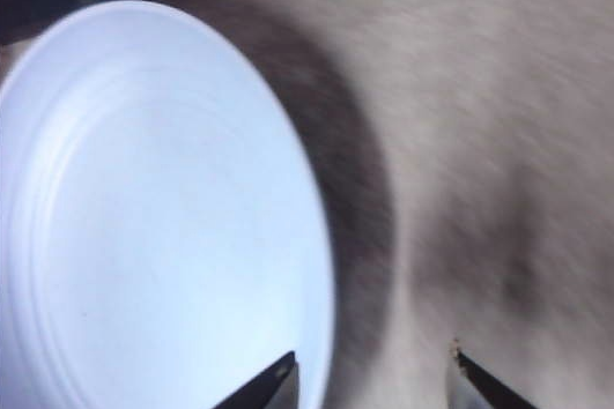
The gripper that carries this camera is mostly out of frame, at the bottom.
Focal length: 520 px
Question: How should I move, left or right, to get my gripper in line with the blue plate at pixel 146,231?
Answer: left

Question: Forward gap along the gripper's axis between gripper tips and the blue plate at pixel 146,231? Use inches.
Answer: 4.0

